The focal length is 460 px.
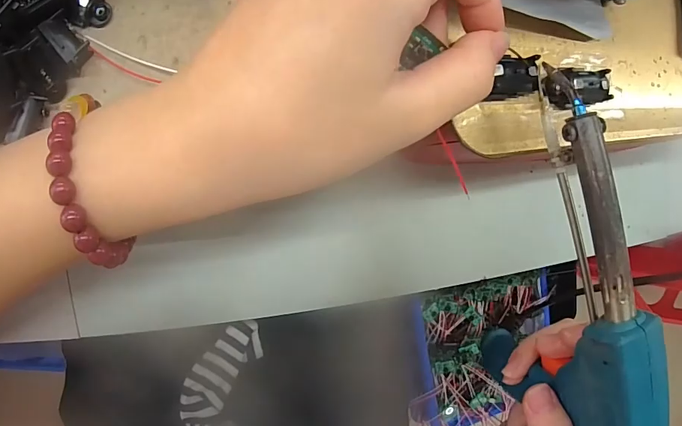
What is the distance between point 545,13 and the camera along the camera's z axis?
0.17 m

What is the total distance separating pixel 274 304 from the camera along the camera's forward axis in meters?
0.21

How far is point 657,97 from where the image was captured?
207 millimetres

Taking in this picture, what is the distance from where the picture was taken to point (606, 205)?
14.7 cm

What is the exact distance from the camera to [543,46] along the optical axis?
0.603 feet

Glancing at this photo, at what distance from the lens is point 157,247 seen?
206 mm

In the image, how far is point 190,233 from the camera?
0.21m

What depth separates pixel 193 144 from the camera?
0.12 meters

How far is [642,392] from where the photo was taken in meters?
0.14
